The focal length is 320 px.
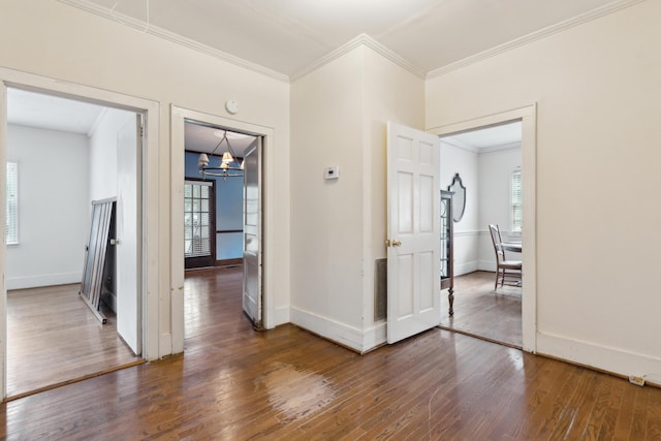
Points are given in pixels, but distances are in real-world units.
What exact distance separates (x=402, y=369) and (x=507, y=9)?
2963 mm

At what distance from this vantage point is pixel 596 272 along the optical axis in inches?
102

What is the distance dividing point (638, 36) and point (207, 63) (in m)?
3.53

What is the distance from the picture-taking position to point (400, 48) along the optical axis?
312 cm

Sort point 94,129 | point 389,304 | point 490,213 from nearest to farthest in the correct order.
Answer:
1. point 389,304
2. point 94,129
3. point 490,213

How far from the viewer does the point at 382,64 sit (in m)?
3.16

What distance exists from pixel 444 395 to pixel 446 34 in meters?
2.95

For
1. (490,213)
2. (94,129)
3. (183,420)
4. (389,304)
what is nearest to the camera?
(183,420)

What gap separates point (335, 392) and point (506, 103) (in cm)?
290

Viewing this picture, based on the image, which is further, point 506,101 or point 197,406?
point 506,101

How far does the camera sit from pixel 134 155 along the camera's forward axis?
286 cm

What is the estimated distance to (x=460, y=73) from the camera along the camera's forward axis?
11.1 feet

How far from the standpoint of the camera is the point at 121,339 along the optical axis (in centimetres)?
322

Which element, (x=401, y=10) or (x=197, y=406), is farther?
(x=401, y=10)

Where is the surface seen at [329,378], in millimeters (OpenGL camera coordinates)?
(-4, -1193, -2449)

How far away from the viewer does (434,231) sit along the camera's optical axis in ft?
11.5

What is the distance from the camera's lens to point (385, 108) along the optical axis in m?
3.19

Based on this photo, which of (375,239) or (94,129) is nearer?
(375,239)

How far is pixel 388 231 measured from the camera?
120 inches

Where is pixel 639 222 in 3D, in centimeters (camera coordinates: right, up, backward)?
(228, -2, -239)

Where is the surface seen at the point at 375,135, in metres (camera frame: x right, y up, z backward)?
(0.43, 0.80, -3.07)

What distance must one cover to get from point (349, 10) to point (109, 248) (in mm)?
4012

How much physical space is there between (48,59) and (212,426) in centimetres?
271
